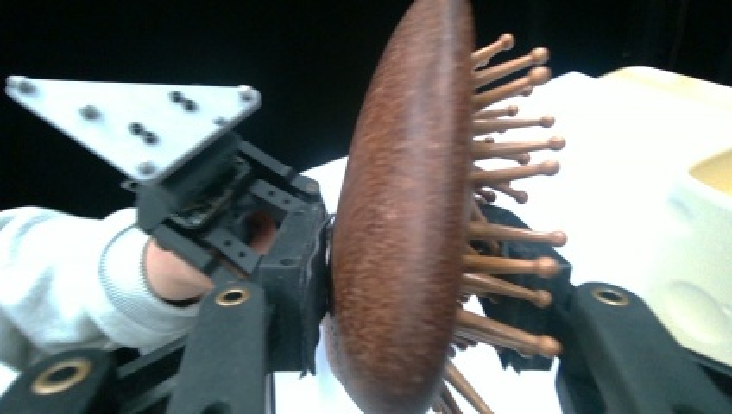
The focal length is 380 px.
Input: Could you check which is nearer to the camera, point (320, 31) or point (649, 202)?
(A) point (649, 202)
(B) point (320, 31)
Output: A
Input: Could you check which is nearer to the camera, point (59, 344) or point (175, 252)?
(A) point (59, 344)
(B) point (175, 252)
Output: B
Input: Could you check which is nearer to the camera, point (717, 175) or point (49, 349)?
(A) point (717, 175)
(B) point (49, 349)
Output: A
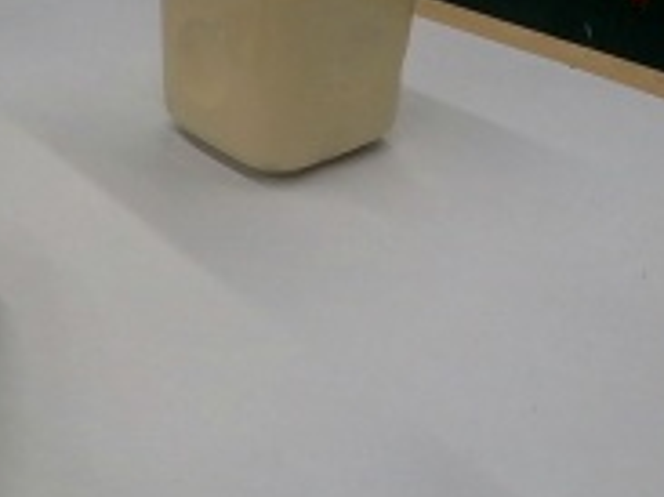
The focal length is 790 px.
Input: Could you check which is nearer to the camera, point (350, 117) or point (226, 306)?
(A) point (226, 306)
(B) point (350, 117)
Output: A
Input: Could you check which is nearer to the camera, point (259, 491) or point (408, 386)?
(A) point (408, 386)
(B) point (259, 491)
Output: B
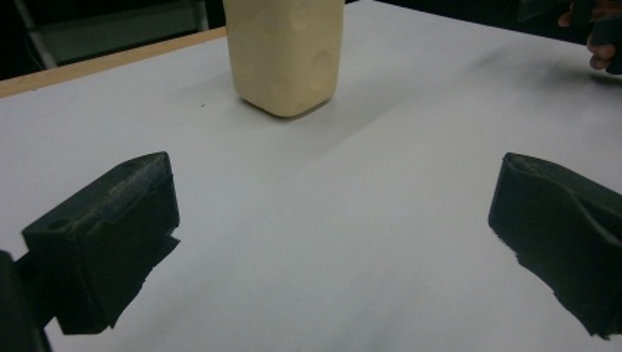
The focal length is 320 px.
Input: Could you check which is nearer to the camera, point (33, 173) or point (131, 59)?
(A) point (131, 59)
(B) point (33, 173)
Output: B
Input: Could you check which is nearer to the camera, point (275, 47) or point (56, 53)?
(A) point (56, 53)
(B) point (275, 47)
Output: B
